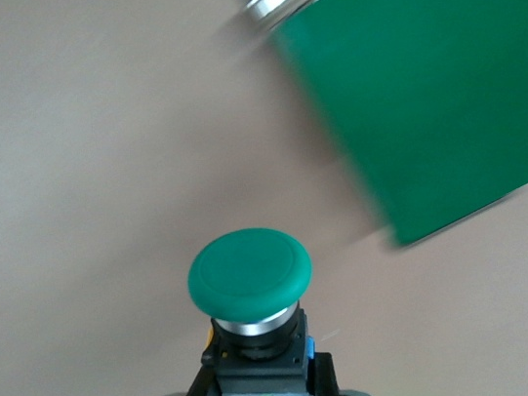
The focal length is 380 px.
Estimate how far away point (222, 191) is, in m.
0.292
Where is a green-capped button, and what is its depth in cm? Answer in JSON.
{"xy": [252, 273], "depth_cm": 11.1}
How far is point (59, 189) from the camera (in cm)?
28.5
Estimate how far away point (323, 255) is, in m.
0.323
